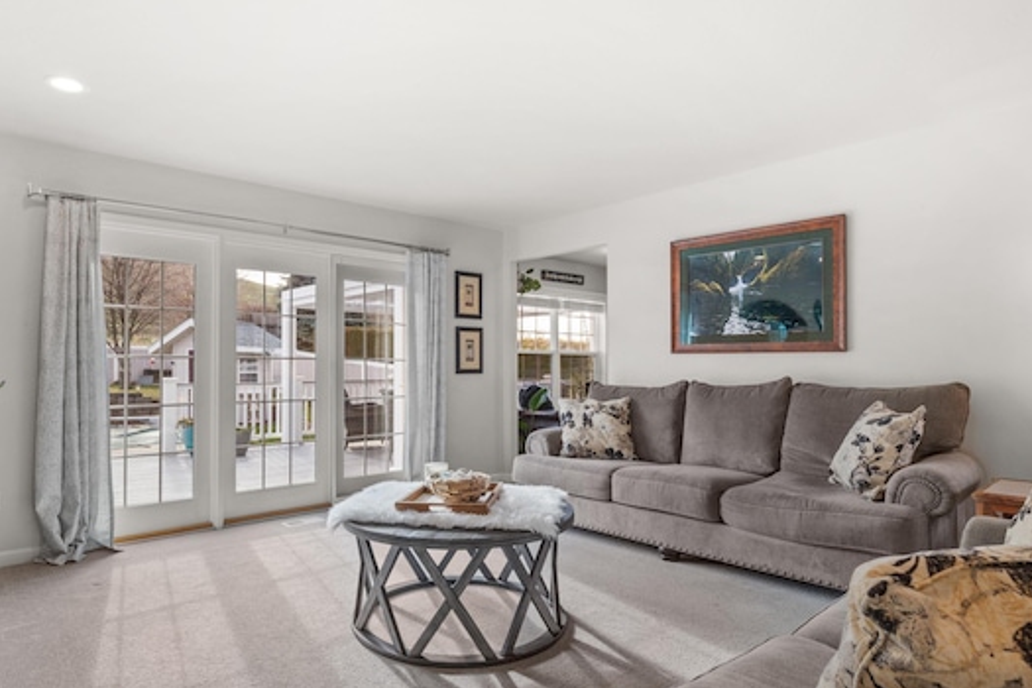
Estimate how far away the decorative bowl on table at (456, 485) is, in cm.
254.1
